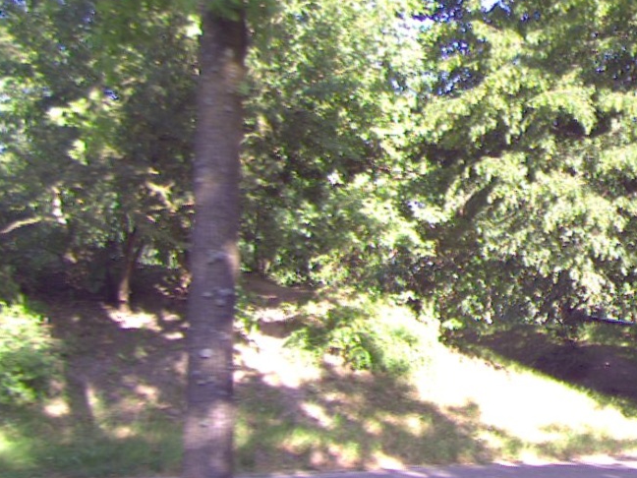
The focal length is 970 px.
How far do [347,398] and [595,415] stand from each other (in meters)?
4.25

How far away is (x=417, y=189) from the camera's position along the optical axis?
15468 millimetres

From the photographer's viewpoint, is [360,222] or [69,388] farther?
[360,222]

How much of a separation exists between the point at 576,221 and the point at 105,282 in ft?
22.8

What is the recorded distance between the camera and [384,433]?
1247 cm

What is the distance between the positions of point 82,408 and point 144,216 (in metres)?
2.32

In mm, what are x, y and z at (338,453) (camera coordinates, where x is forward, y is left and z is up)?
(11684, -235, -2474)

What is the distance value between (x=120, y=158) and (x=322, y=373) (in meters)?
3.71

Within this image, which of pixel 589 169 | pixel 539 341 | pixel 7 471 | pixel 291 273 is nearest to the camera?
pixel 7 471

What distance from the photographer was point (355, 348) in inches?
551

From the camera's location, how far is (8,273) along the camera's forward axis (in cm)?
1511

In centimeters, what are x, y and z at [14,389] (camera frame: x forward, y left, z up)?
(1221, 347, -174)

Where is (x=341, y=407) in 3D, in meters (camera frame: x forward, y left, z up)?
(12.86, -0.31, -2.13)

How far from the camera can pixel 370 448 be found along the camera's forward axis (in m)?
11.9

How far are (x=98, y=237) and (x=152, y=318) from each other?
4.39ft

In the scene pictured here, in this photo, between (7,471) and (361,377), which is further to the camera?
(361,377)

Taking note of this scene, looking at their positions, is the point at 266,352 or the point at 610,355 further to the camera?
the point at 610,355

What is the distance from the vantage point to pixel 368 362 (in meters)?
14.1

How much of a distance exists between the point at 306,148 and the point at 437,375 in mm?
4261

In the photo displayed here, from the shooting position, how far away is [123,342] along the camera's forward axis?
1367 centimetres

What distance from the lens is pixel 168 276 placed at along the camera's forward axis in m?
15.5

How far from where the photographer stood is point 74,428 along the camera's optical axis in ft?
38.2

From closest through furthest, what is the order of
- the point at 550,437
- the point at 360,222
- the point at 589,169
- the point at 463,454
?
the point at 463,454, the point at 550,437, the point at 589,169, the point at 360,222
